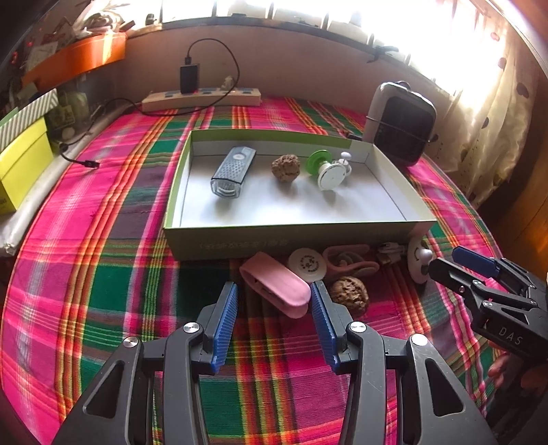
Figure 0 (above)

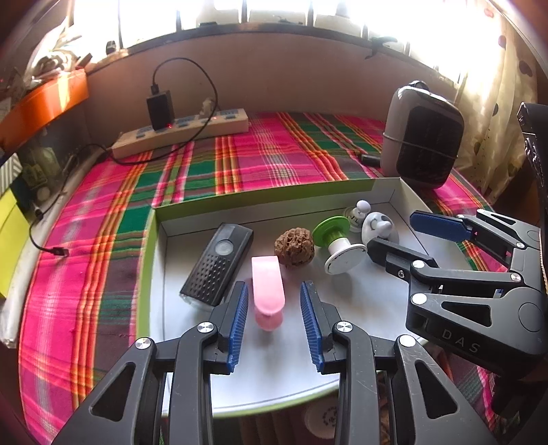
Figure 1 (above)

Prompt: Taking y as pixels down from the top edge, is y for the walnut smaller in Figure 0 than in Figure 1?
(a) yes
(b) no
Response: a

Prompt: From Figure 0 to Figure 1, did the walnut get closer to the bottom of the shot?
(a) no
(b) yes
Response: b

